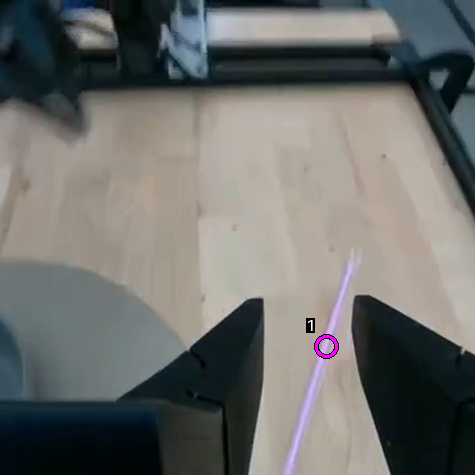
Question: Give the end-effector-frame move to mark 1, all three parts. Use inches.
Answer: Right by 2 inches, down by 7 inches, forward by 9 inches

